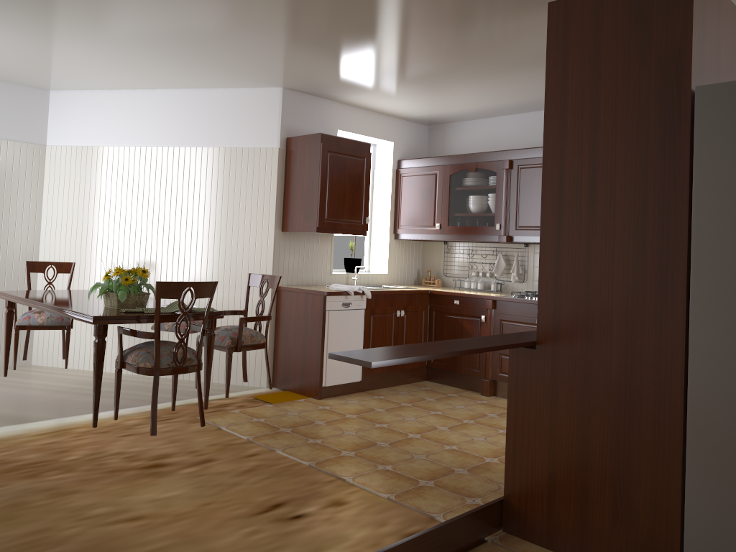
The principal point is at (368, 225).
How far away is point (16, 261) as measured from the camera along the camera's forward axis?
552 centimetres

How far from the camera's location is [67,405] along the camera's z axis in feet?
14.2

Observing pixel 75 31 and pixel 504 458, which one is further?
pixel 75 31

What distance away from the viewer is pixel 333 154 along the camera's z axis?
5023 millimetres

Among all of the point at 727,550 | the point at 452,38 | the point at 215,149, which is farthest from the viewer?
the point at 215,149

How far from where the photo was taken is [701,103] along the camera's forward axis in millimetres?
2179

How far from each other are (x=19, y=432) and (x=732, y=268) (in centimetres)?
374

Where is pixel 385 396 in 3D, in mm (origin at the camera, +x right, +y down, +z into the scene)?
(138, 1340, 4973)

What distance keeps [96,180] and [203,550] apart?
3984 millimetres

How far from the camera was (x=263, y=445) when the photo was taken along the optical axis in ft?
11.9

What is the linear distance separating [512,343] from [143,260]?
12.6 ft

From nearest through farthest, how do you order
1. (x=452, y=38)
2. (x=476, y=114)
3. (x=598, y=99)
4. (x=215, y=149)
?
1. (x=598, y=99)
2. (x=452, y=38)
3. (x=215, y=149)
4. (x=476, y=114)

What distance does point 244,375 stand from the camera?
14.2 feet

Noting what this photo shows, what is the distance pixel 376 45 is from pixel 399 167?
2232 mm

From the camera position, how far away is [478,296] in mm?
5244

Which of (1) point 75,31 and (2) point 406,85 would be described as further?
(2) point 406,85

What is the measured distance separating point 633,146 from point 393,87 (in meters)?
2.95

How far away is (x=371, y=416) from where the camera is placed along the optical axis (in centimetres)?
435

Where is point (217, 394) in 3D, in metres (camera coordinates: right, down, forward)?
(-1.15, 1.29, 4.83)

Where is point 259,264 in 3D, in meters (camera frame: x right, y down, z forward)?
(-0.88, 0.32, 5.19)

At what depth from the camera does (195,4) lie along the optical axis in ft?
11.5

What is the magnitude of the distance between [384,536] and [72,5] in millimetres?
3218
